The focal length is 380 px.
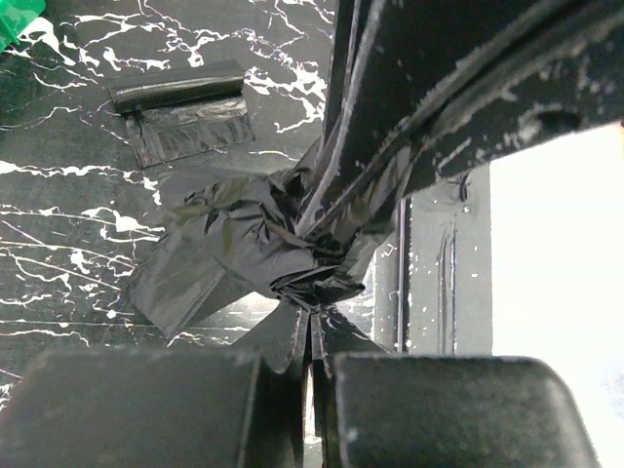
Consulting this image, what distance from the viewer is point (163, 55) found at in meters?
0.370

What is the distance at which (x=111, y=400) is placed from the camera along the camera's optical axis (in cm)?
3.8

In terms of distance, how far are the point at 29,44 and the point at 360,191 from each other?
39.0cm

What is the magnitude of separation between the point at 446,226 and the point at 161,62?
357 millimetres

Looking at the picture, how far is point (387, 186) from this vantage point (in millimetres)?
84

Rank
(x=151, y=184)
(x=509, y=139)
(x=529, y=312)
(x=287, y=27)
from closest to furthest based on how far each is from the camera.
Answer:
(x=509, y=139) → (x=151, y=184) → (x=287, y=27) → (x=529, y=312)

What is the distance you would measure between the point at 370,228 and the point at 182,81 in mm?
320

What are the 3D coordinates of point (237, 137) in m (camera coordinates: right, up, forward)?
(-0.077, 0.101, 0.385)

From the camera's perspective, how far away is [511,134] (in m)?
0.062

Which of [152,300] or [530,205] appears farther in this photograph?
[530,205]

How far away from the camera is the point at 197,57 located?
1.252 feet

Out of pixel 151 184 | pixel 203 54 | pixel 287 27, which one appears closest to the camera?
pixel 151 184

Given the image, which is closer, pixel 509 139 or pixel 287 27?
pixel 509 139

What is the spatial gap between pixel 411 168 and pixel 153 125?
0.342m

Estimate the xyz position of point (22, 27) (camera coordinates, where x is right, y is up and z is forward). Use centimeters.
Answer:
(-25.2, 18.2, 32.8)

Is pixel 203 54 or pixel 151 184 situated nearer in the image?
pixel 151 184

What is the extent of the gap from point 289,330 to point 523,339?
0.486m

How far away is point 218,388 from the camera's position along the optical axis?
0.125ft

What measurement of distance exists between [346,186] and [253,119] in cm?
33.1

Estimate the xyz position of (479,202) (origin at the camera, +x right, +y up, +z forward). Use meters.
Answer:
(0.208, 0.044, 0.475)

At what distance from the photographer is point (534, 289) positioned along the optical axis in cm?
49.7

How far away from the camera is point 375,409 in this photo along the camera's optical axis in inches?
1.45

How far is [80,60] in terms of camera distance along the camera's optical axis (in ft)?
1.129
